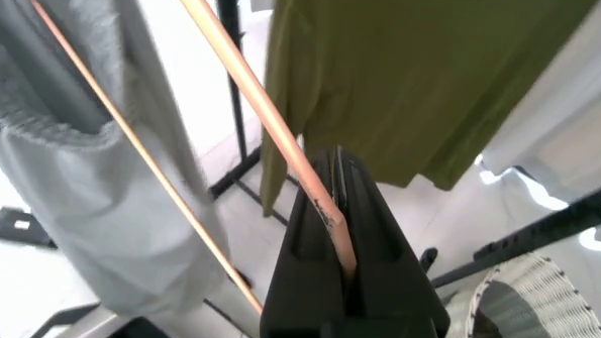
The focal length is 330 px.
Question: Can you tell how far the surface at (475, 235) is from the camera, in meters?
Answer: 1.210 meters.

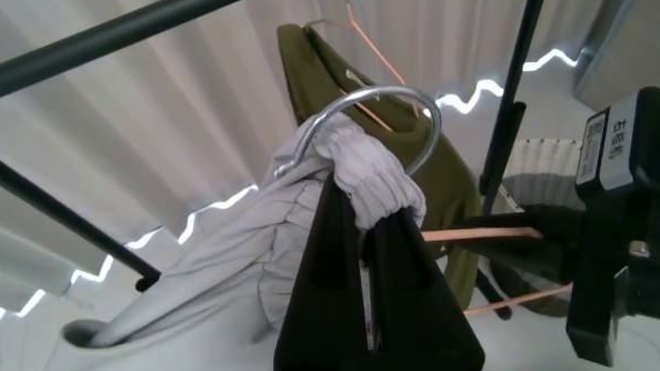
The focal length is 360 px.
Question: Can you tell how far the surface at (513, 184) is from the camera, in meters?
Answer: 1.137 meters.

